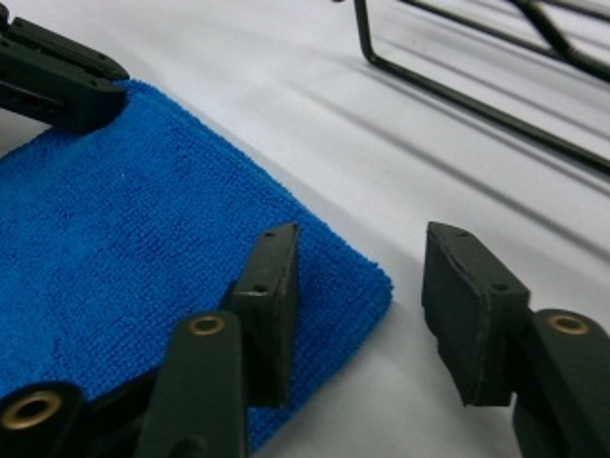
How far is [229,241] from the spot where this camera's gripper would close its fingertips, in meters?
0.038

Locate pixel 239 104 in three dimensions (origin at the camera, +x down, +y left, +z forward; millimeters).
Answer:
(-51, 26, 170)

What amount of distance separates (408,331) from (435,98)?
0.283 ft

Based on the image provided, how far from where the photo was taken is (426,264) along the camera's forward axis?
0.303 feet

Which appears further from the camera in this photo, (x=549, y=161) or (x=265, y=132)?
(x=265, y=132)

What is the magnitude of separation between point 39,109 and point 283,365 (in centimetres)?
14.0

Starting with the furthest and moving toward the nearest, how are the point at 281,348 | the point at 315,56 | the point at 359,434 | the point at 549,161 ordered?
the point at 315,56 → the point at 549,161 → the point at 359,434 → the point at 281,348

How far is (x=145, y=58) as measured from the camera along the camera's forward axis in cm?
19.8

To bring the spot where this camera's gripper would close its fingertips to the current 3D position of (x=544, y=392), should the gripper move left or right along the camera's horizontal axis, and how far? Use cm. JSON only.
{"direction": "right", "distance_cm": 2.0}

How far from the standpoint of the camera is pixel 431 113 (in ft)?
0.479

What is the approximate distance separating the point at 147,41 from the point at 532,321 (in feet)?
0.682

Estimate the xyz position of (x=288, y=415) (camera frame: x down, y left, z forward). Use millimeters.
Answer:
(43, 4, 96)

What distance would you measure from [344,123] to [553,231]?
0.260 ft

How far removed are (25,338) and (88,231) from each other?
0.036 m

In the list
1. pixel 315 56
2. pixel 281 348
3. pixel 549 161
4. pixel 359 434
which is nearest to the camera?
pixel 281 348

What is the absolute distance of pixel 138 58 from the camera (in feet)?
0.654

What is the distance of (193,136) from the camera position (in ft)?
0.497

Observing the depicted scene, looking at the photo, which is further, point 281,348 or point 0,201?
point 0,201

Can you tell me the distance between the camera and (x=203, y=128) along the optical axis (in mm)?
155

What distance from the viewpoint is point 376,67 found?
0.530 ft

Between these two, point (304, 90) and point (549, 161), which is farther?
point (304, 90)

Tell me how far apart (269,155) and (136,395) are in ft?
0.338

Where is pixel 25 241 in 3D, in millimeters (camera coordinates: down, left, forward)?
(4, 93, 143)

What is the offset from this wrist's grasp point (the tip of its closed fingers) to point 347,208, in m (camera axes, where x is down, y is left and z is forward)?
(-0.013, 0.001, 0.025)

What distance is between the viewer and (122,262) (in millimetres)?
126

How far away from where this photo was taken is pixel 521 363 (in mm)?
67

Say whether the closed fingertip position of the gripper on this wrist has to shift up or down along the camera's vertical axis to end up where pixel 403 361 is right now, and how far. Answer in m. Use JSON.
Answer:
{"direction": "down", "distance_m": 0.029}
